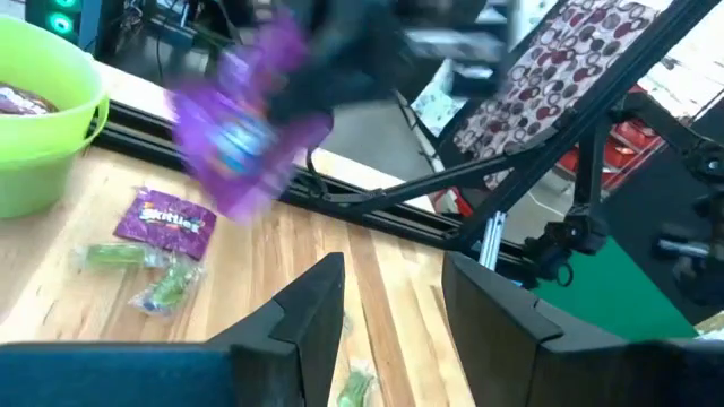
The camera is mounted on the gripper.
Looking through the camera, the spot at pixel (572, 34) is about 278.4 centimetres away.
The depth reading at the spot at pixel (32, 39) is 32.1 centimetres.
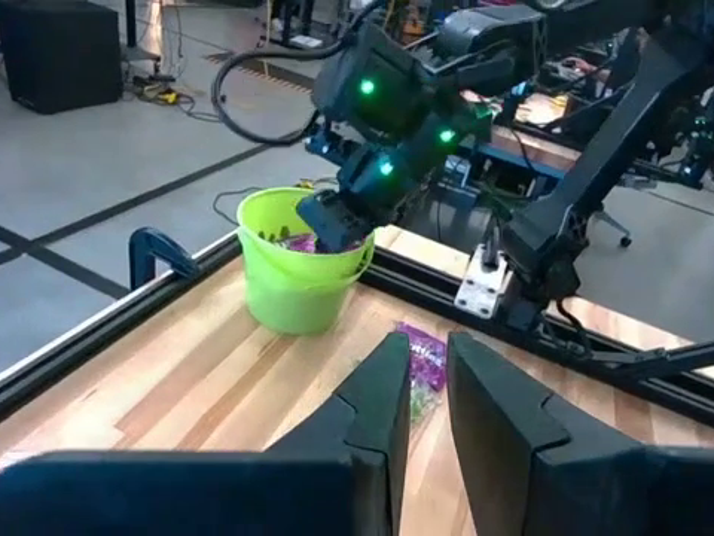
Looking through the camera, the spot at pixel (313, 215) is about 40.8 centimetres away.
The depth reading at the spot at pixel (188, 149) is 310.6 centimetres.
